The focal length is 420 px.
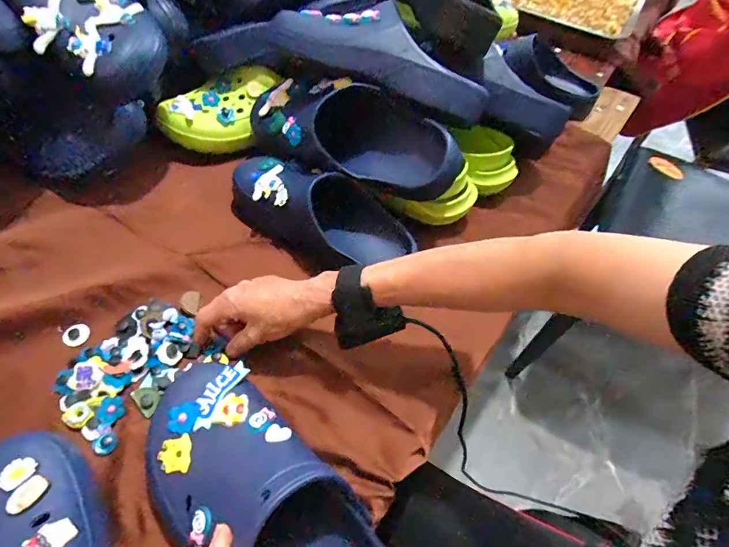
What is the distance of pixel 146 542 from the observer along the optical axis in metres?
0.345

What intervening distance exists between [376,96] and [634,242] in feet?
1.046

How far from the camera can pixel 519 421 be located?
1.021 metres

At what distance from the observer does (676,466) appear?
963 mm

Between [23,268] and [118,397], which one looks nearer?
[118,397]

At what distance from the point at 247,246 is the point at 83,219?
0.674 feet

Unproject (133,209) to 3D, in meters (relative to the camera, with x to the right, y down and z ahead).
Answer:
(-0.303, -0.084, 0.549)

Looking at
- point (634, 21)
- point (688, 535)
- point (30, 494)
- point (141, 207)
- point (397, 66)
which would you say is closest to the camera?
point (688, 535)

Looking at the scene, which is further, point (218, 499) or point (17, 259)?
point (17, 259)

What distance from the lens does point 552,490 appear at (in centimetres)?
96.3

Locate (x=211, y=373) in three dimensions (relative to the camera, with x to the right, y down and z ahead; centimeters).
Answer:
(-13.7, 8.9, 37.4)

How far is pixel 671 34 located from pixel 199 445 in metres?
1.592

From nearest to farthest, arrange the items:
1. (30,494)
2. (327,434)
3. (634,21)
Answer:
(30,494) < (327,434) < (634,21)

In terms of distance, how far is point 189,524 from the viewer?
31.4 cm

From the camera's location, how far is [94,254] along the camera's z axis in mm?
510

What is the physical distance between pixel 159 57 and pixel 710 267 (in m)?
0.574

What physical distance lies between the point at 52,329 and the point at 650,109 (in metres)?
1.284

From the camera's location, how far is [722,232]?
2.979 feet

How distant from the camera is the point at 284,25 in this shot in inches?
20.71

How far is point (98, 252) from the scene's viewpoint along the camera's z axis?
512mm

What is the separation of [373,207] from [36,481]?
39.4 cm

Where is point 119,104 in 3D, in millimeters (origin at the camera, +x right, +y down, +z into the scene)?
(-304, -210, 522)

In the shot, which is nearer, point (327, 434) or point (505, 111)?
point (327, 434)
